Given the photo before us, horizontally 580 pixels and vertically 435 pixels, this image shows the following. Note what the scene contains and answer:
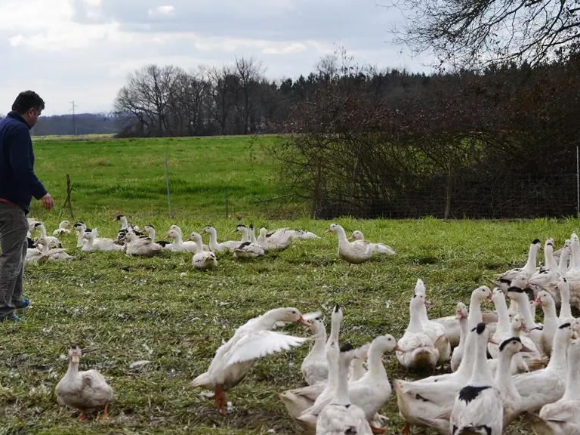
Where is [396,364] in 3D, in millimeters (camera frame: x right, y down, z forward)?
(858, 1188, 6166)

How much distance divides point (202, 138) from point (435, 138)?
93.9ft

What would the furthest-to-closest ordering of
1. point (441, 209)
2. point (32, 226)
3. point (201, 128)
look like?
point (201, 128), point (441, 209), point (32, 226)

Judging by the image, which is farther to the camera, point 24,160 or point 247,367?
point 24,160

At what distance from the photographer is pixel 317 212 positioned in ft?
61.7

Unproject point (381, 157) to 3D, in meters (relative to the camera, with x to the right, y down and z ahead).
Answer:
(2.26, -1.48, 18.79)

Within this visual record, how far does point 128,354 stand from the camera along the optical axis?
6.45 metres

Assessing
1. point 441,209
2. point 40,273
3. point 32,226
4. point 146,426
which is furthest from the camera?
point 441,209

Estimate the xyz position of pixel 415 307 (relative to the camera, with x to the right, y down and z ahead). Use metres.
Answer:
(1.04, 0.75, 6.31)

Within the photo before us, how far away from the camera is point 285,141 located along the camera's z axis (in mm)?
20674

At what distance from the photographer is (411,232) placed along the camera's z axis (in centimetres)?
1395

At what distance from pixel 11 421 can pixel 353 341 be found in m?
3.00

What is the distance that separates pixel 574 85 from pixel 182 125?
46.8 metres

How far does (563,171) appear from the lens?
1817cm

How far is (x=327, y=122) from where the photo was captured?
62.3 ft

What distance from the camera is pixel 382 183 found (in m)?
18.6

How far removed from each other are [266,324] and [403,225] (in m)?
9.77

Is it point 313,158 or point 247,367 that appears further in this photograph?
point 313,158

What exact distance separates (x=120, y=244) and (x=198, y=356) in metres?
6.75

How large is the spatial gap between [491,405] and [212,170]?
2521 cm

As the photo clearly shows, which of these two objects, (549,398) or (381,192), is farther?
(381,192)

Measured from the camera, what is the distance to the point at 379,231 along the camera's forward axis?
565 inches

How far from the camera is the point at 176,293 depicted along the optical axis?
355 inches
